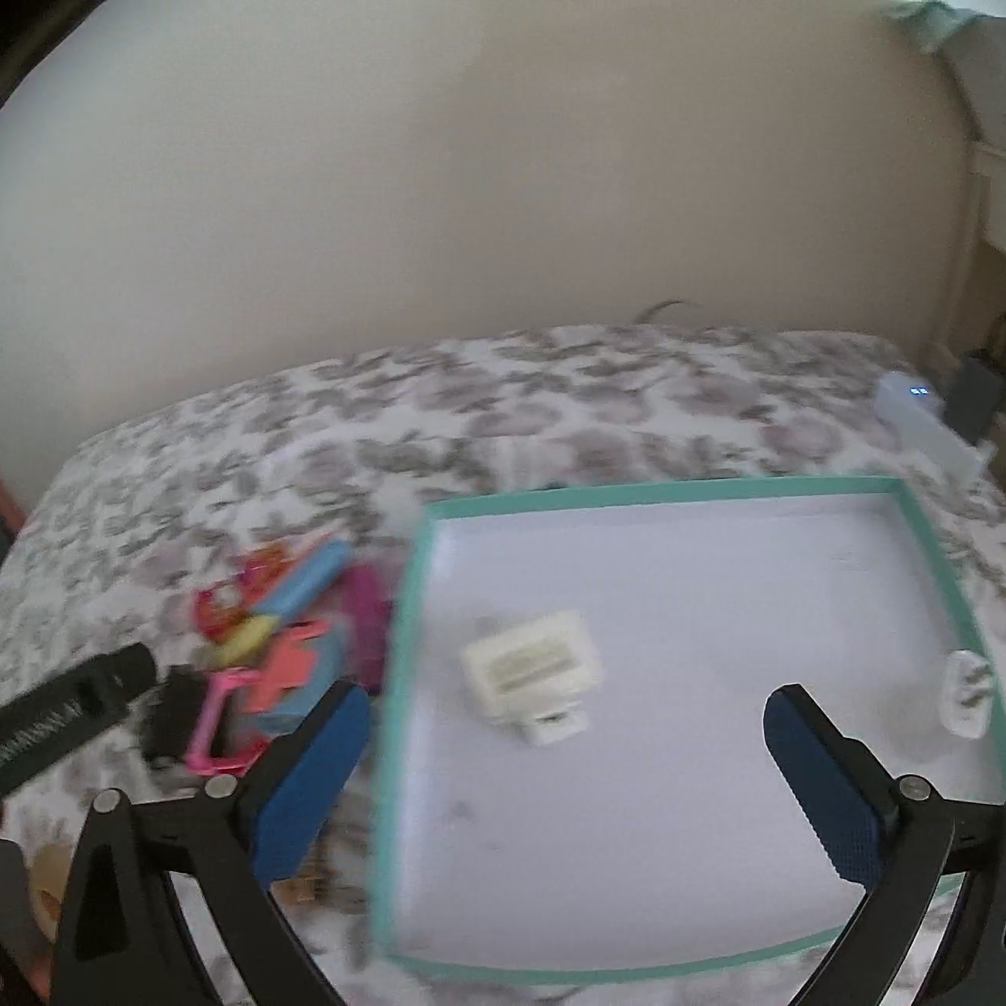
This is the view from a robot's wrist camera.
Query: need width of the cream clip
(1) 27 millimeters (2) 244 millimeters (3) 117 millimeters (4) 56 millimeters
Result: 4
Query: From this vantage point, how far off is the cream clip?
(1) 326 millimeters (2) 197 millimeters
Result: 2
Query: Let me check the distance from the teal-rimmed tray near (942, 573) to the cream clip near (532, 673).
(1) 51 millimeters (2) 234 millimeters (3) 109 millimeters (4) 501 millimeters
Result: 2
